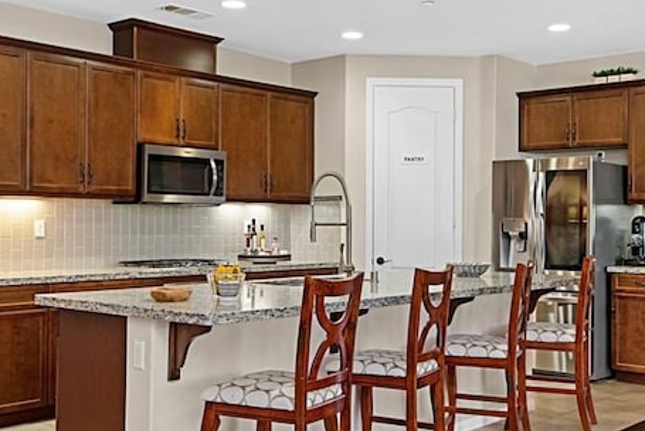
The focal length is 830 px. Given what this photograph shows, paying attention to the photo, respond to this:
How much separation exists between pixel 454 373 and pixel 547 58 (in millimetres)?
3804

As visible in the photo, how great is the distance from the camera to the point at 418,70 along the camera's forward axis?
7.05 m

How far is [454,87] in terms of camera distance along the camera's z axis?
7.05 m

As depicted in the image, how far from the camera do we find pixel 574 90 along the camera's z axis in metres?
6.95

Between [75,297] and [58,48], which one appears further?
[58,48]

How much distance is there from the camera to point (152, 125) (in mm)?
6054

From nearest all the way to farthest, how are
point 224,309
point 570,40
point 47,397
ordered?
1. point 224,309
2. point 47,397
3. point 570,40

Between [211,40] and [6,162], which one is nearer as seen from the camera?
[6,162]

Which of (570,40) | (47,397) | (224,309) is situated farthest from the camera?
(570,40)

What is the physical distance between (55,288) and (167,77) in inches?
72.7

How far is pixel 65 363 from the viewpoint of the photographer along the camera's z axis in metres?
3.64

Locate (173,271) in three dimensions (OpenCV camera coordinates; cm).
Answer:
(-102, 38, 571)

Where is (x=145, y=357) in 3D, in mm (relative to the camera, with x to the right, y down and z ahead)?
(-686, 552, 3242)

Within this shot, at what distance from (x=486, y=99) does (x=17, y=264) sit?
3.94 metres

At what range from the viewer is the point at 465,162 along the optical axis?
23.0 ft

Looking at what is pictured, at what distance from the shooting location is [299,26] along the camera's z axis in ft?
20.0

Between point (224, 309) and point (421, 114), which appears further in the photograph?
point (421, 114)

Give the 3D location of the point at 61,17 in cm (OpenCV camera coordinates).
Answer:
(-180, -137, 579)

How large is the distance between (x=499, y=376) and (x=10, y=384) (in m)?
2.92

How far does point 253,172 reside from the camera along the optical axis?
6.82 metres

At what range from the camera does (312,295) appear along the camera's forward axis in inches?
118

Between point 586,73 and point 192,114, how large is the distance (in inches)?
135

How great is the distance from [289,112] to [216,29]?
3.82 feet
